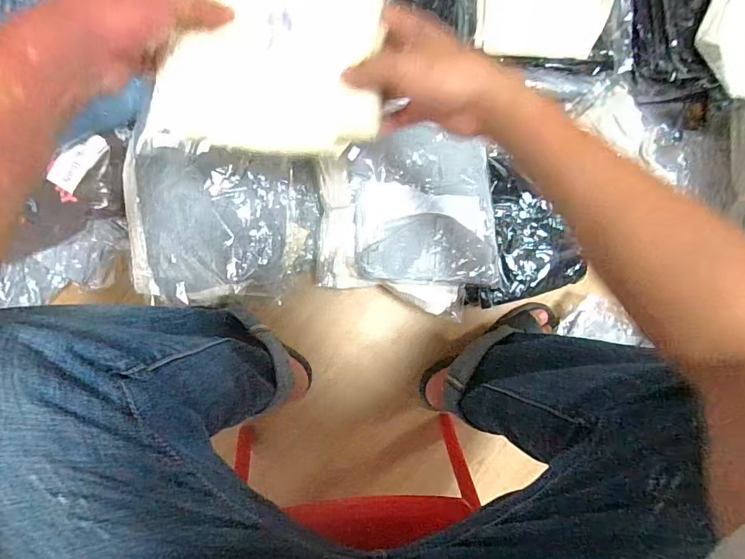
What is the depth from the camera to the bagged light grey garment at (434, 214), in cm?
61.3
